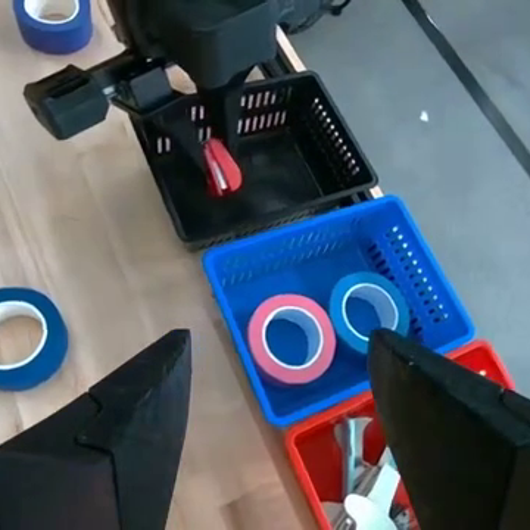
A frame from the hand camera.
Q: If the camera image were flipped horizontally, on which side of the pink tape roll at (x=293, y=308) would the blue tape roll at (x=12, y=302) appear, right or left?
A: right
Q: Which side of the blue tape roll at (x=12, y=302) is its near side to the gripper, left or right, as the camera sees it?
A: right
